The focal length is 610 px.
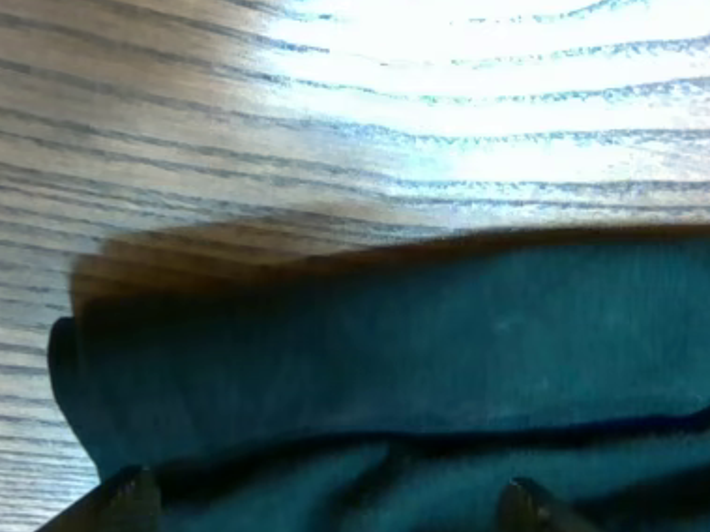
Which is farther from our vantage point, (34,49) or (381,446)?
(381,446)

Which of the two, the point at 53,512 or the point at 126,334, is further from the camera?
the point at 53,512

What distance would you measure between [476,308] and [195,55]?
0.078m

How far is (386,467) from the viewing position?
0.480 feet

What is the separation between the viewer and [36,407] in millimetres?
150

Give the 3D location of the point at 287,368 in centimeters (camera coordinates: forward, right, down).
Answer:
(13.1, -1.5, 2.2)

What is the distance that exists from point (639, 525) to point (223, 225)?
0.125 metres

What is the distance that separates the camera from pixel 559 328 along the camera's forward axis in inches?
5.34

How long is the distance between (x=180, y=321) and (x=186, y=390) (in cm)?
1.5

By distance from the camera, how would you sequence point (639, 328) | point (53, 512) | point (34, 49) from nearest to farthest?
1. point (34, 49)
2. point (639, 328)
3. point (53, 512)

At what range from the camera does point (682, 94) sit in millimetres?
137

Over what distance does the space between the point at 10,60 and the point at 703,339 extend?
6.25 inches

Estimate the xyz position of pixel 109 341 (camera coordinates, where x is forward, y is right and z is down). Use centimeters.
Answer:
(12.6, -5.2, 1.6)

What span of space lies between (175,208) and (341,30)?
0.169 ft

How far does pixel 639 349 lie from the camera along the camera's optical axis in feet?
0.456

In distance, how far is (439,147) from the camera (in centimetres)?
13.5

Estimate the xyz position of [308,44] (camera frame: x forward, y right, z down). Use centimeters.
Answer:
(12.3, -0.9, -4.4)

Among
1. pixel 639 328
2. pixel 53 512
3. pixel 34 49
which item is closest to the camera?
pixel 34 49

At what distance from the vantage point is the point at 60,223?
131 millimetres

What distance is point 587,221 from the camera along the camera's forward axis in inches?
5.80

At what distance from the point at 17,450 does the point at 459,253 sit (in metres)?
0.125

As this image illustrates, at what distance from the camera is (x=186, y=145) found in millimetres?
128

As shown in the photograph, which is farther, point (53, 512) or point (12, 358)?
point (53, 512)
